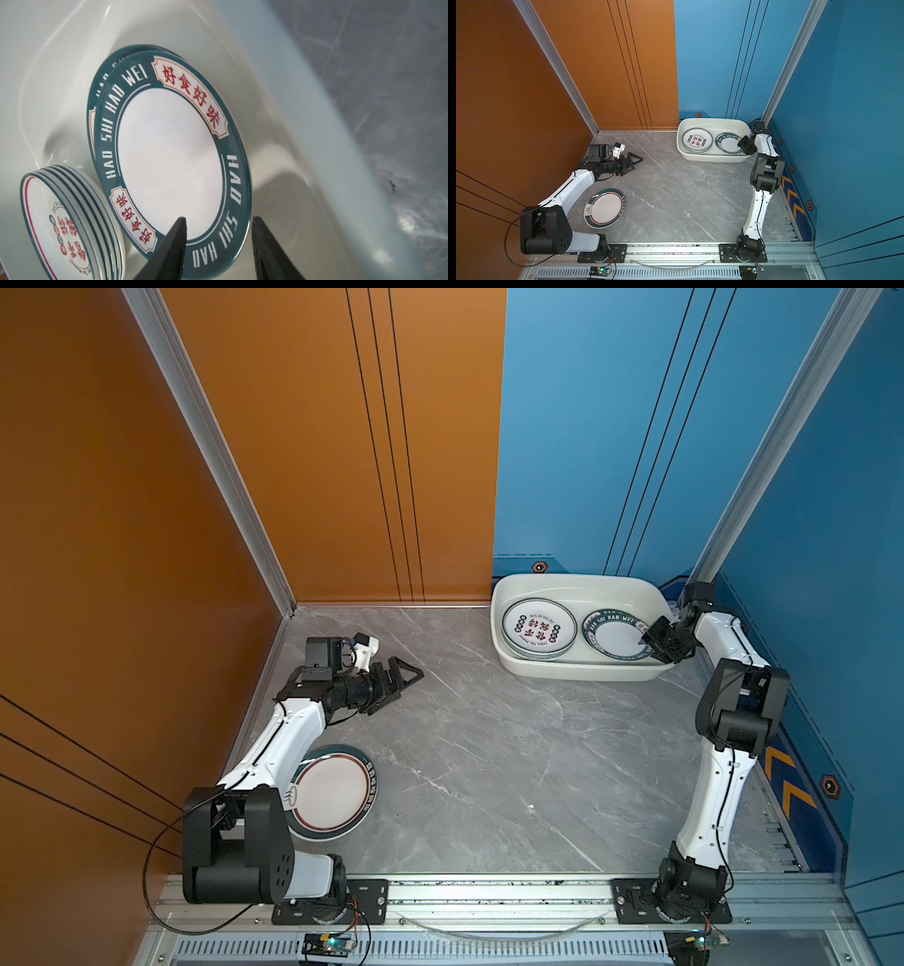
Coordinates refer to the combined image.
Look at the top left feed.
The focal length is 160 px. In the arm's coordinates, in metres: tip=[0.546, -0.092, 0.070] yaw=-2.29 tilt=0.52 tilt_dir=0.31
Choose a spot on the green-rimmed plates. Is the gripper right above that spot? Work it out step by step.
Green-rimmed plates: pixel (170, 157)
Going straight down, the gripper lands at: (230, 204)
Offset right in the image ≈ -0.066 m
Offset up in the image ≈ 0.019 m
Image right, in the arm's axes = (cos(yaw), sin(yaw)) = (cos(-2.29), sin(-2.29)) = (-0.659, -0.752)
Image up, in the arm's axes = (-sin(yaw), cos(yaw)) = (0.752, -0.659)
Move = offset right * image right + offset up * image up = -0.066 * (-0.659, -0.752) + 0.019 * (0.752, -0.659) = (0.058, 0.037) m
Goal = tip + move = (0.546, -0.092) + (0.058, 0.037) = (0.604, -0.055) m
Distance to move = sqrt(0.058^2 + 0.037^2) = 0.069 m
Lined up (within 0.02 m)? 0.069 >= 0.02, so no
